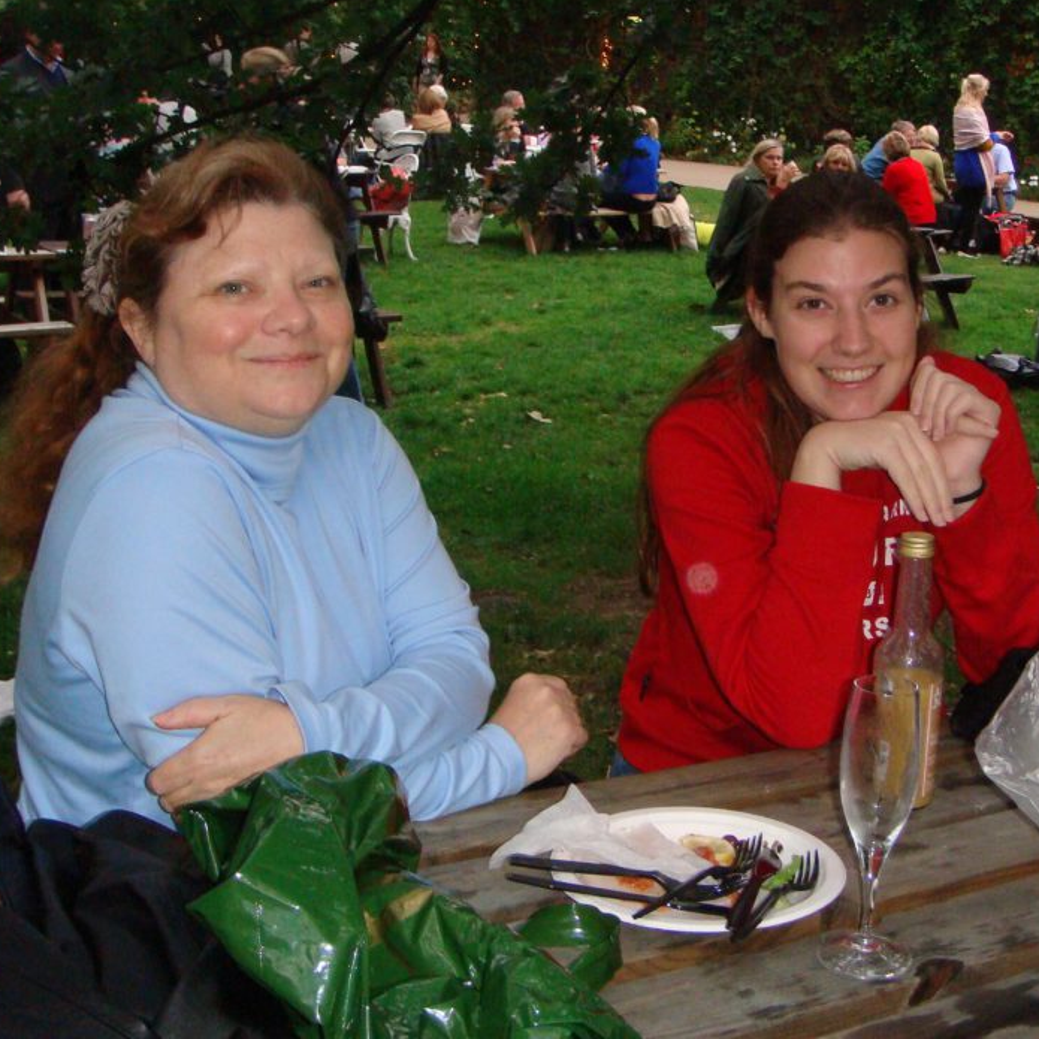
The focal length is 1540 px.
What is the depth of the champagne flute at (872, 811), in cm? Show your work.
Edge pixels: (881, 677), (870, 983)
Physical span ~ 31.6 cm
Span in pixels = sqrt((881 - 870)**2 + (983 - 677)**2) = 306 px
Distance = focal length * physical span / span in pixels = 1540 * 31.6 / 306 = 159.0 cm
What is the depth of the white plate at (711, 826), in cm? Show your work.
Edge pixels: (574, 897), (848, 871)
Physical span ~ 32.1 cm
Span in pixels = sqrt((848 - 574)**2 + (897 - 871)**2) = 275 px
Distance = focal length * physical span / span in pixels = 1540 * 32.1 / 275 = 179.8 cm
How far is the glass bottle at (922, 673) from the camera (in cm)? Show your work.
Edge pixels: (914, 530), (914, 808)
Physical span ~ 33.7 cm
Span in pixels = 808 - 530 = 278 px
Distance = focal length * physical span / span in pixels = 1540 * 33.7 / 278 = 186.7 cm
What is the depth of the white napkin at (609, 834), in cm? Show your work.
Edge pixels: (493, 853), (705, 866)
Physical span ~ 24.3 cm
Span in pixels = sqrt((705 - 493)**2 + (866 - 853)**2) = 212 px
Distance = focal length * physical span / span in pixels = 1540 * 24.3 / 212 = 176.5 cm
